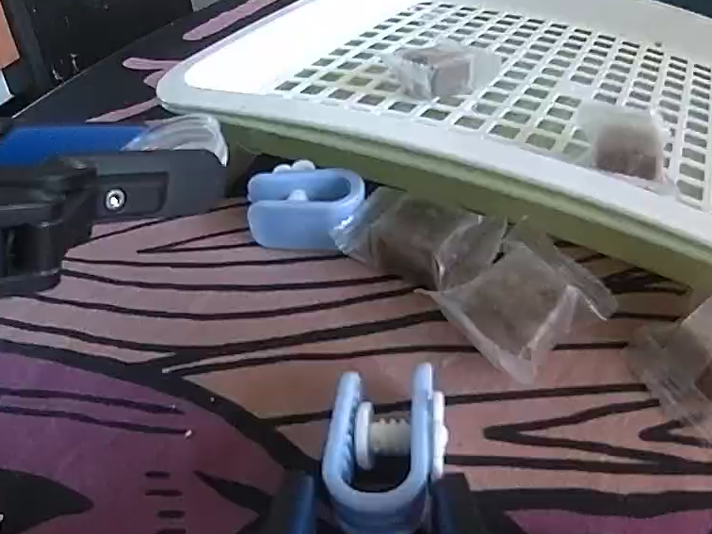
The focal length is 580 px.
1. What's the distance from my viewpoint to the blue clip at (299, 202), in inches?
about 7 inches
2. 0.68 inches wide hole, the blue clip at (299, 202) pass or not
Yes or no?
no
